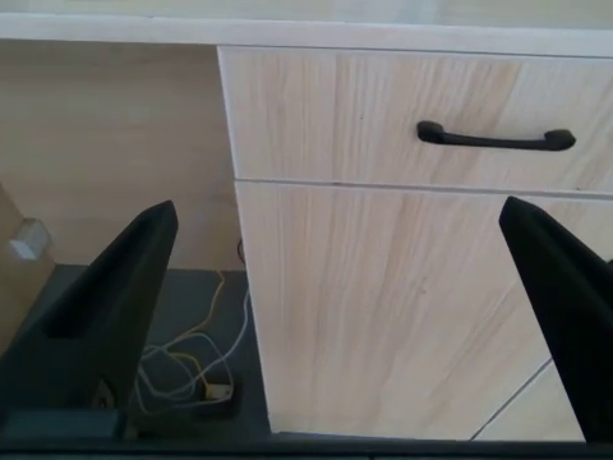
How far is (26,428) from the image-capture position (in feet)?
0.19

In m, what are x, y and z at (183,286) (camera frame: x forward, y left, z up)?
(1.260, 0.366, -0.171)

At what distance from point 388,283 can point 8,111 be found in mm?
898

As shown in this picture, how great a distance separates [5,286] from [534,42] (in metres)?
1.33

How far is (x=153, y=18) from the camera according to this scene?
0.31 metres

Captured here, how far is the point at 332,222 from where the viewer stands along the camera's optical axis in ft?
1.56

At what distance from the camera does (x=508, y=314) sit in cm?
59.6

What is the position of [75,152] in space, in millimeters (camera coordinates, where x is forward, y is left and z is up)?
(997, 543, 182)

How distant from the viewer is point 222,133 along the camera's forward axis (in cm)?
93.5

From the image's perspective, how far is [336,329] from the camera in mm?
655

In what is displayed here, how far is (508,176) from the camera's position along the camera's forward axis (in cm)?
41.7

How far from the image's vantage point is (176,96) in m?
0.87

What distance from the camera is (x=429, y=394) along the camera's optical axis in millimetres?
792

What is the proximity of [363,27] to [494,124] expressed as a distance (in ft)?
0.49

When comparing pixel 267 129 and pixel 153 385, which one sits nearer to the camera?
pixel 267 129

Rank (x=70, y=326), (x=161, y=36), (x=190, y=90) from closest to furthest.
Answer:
(x=70, y=326)
(x=161, y=36)
(x=190, y=90)

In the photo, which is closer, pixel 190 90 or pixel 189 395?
pixel 190 90

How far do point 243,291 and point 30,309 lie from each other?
625 mm

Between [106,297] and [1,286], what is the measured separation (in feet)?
4.32

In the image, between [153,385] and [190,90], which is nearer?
[190,90]

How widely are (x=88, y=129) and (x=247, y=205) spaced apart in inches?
26.69

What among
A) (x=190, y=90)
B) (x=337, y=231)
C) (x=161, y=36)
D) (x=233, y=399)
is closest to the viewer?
(x=161, y=36)

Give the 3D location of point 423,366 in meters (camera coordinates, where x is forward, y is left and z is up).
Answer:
(0.716, -0.201, -0.234)
